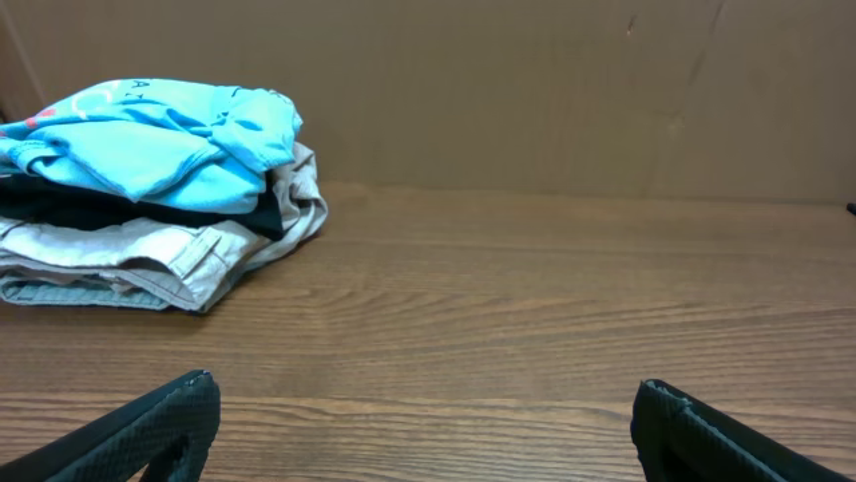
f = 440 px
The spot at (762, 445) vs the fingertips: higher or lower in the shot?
lower
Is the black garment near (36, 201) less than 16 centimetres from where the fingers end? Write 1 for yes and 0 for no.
0
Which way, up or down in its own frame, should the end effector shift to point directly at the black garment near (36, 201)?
down
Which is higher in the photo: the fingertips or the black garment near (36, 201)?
the black garment near (36, 201)
